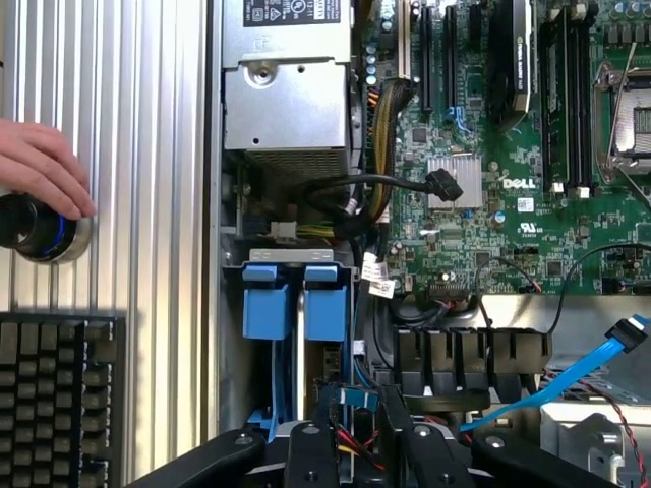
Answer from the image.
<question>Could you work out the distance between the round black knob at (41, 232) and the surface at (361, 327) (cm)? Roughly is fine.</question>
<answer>29</answer>
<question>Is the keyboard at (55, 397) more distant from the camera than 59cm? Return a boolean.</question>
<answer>False</answer>
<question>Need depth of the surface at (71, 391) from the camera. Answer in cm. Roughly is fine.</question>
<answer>35</answer>
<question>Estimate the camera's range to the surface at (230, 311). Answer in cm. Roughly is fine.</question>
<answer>23</answer>
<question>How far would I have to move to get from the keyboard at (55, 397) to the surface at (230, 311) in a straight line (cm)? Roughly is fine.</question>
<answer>24</answer>
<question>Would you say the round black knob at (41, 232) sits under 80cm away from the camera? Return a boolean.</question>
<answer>True</answer>
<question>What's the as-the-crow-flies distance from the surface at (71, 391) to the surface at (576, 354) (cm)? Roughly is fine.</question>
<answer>44</answer>
